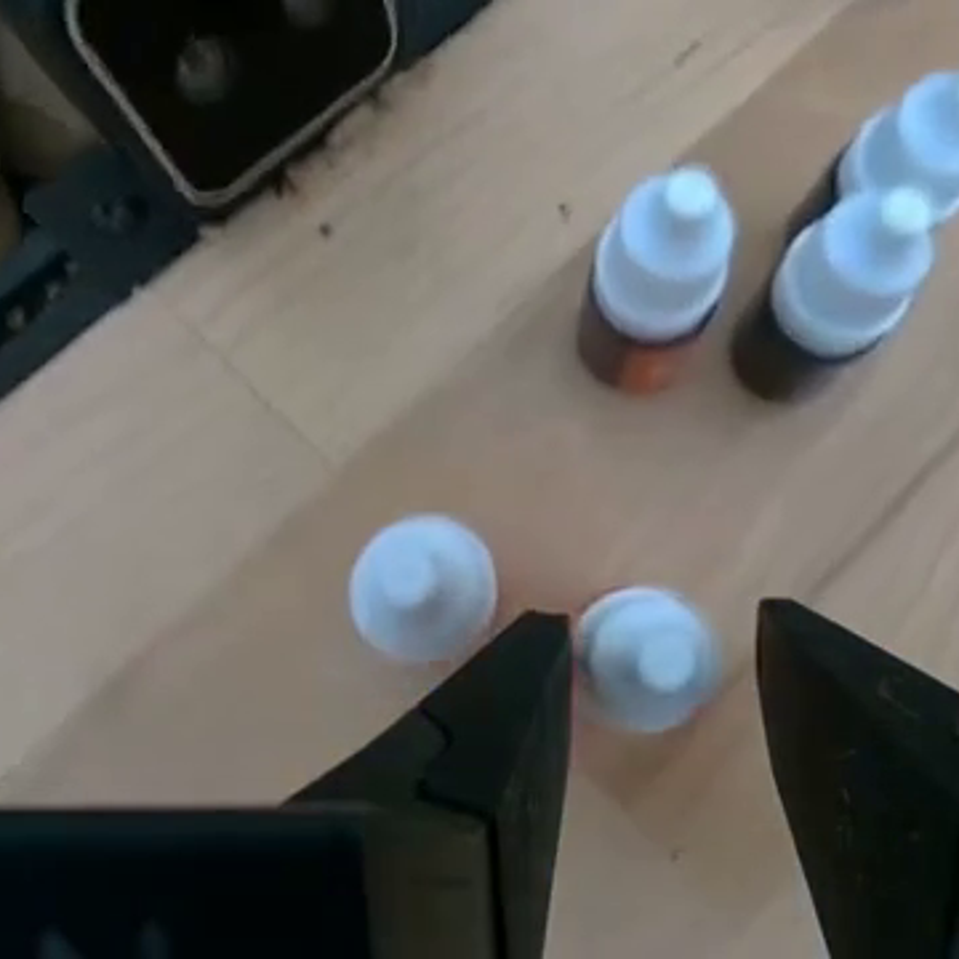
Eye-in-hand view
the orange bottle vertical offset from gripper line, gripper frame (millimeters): 5 down
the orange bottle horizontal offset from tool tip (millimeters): 2 to the left
